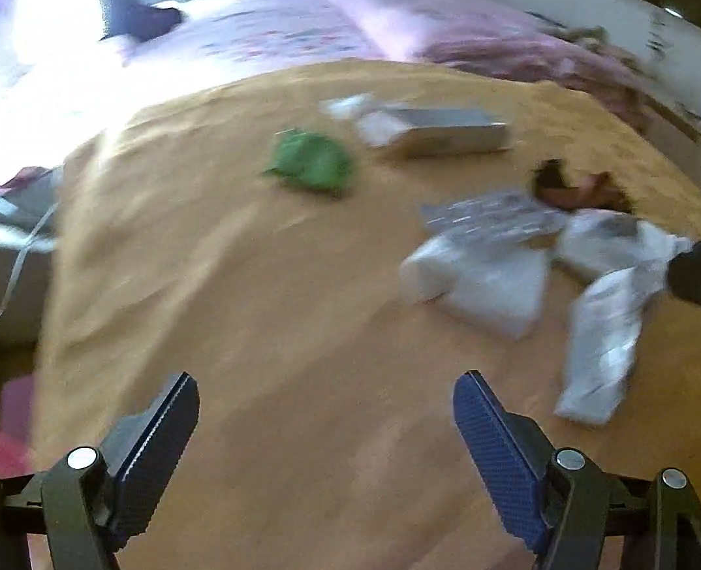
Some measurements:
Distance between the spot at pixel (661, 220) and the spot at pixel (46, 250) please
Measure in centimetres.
94.0 centimetres

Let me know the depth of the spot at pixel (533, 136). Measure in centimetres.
33.4 centimetres

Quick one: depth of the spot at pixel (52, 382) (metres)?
0.148 metres

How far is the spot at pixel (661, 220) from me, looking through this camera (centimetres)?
27.0 centimetres

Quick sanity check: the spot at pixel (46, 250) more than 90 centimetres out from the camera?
no

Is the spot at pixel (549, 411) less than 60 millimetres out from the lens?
no

